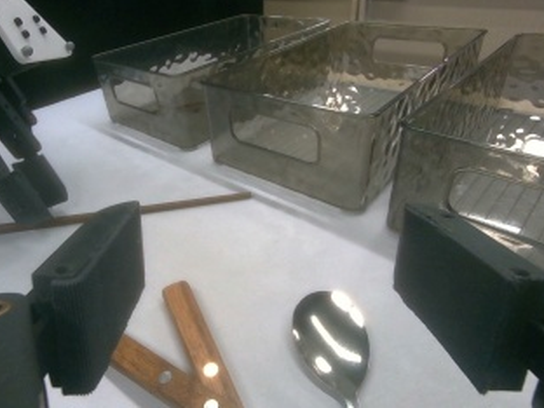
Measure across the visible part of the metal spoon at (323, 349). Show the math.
True span ≈ 3.4 cm
Opposite edges: (297, 349), (368, 349)
Span in the image = 368 − 297 = 71 px
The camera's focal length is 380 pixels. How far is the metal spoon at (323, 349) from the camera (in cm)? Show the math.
Distance from the camera = focal length × true span / span in the image = 380 × 3.4 / 71 = 18.2 cm
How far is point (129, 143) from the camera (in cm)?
40.9
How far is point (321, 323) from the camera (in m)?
0.190
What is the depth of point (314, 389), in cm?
17.4
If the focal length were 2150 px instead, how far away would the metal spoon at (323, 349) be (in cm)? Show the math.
Distance from the camera = focal length × true span / span in the image = 2150 × 3.4 / 71 = 103.0 cm
